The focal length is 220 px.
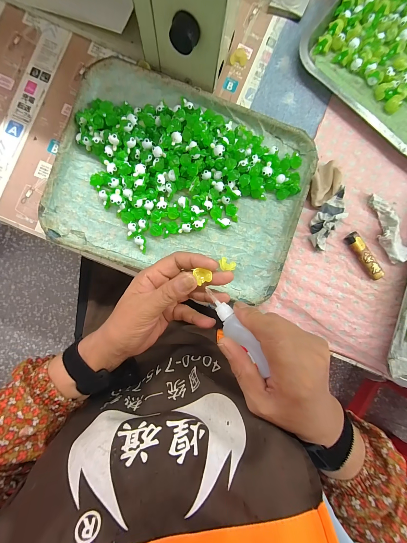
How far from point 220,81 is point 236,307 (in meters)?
0.34

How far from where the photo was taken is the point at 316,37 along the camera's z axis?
0.34 metres

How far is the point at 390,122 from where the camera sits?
0.35 m

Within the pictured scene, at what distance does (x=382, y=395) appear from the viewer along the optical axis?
3.506ft

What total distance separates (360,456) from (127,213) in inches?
15.45

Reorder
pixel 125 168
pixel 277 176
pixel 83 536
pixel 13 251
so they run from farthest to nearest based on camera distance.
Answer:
pixel 13 251 > pixel 277 176 > pixel 125 168 > pixel 83 536

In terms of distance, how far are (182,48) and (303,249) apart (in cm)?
29.6

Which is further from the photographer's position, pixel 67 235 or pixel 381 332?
pixel 381 332

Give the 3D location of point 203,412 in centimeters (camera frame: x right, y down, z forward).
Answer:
(0.0, 15.6, 24.9)

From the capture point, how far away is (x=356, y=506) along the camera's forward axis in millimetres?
224

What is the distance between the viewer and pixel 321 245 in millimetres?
338

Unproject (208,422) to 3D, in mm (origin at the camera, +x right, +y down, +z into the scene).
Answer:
(6, 159, 236)

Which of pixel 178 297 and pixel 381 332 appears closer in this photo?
pixel 178 297

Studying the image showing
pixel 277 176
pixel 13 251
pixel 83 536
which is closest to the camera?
pixel 83 536

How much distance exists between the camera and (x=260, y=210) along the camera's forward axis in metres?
0.34

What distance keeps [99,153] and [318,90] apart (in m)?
0.34

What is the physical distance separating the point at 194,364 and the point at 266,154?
31.4cm

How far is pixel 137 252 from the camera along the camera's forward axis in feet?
1.06

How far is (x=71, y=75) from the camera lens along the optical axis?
321 millimetres

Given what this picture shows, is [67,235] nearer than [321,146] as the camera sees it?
Yes

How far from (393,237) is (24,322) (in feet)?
4.44

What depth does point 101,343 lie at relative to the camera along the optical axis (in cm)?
23.8

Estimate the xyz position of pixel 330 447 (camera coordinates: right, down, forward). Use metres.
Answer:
(0.121, 0.168, 0.215)
